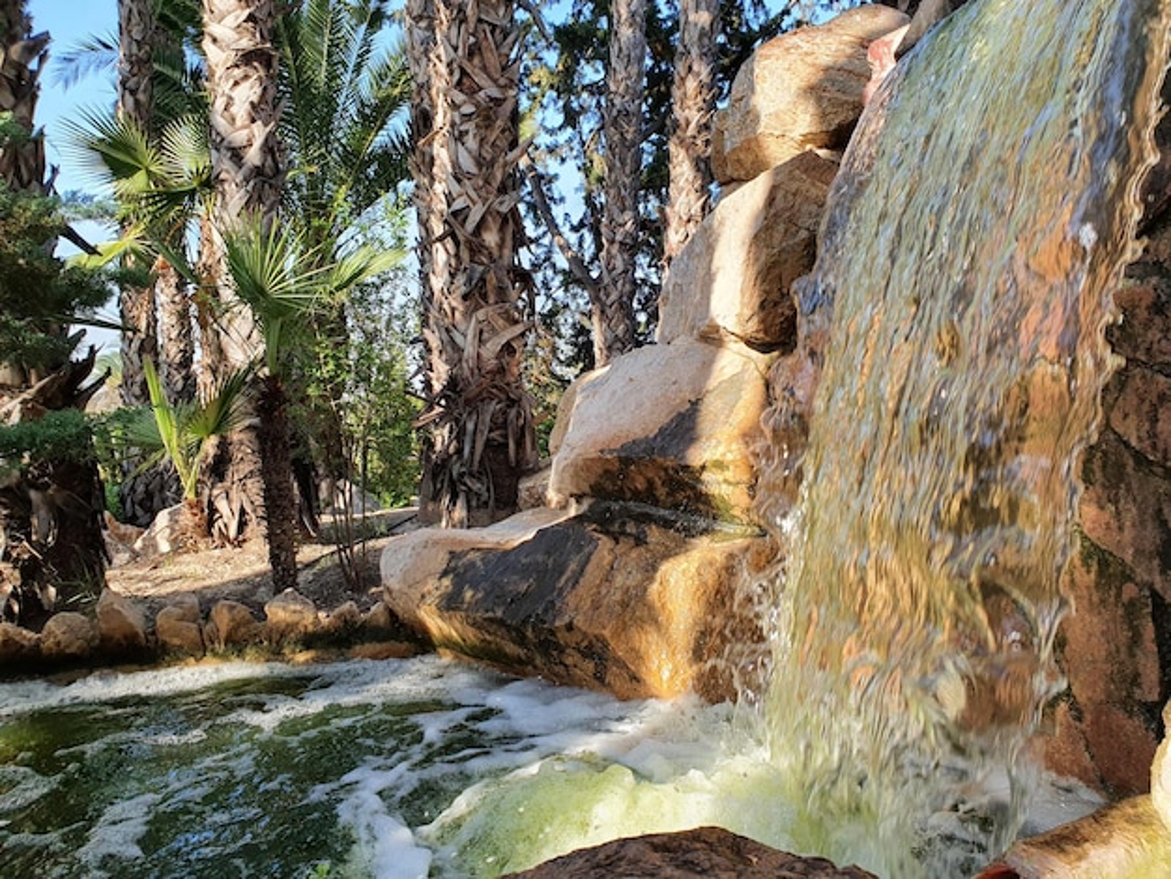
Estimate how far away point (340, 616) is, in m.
5.145
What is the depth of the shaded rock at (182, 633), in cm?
502.3
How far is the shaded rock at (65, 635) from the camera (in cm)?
487.5
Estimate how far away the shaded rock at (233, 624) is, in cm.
507.8
